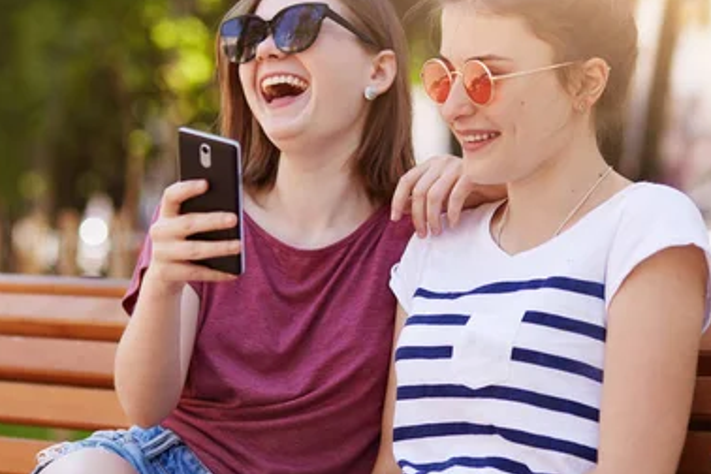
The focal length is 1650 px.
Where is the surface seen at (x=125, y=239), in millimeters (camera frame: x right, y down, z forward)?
(-2332, 29, 16745)

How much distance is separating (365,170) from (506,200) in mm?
412

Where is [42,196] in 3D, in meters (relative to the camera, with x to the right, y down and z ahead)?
(-4.12, -0.53, 21.79)

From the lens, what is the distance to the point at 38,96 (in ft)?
34.7

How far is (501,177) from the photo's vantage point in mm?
2832

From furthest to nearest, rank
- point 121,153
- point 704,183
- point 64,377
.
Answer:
point 704,183 > point 121,153 > point 64,377

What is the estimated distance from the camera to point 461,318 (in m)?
2.80

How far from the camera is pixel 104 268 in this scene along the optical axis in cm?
2475

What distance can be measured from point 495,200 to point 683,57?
41898mm

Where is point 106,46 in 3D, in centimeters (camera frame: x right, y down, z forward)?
(-162, -124, 1075)

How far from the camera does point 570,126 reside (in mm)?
2840

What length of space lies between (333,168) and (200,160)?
56 centimetres

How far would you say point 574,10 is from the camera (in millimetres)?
2779

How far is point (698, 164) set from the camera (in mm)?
49754

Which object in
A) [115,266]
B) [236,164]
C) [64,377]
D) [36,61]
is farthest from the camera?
[115,266]

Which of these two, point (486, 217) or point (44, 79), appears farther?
point (44, 79)

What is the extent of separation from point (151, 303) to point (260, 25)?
0.60 meters

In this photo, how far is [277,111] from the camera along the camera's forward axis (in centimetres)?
321

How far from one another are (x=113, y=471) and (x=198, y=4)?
40.8ft

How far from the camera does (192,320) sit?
3.18m

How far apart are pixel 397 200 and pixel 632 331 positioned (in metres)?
0.68

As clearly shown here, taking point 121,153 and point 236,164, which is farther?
point 121,153

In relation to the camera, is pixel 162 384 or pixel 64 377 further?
pixel 64 377
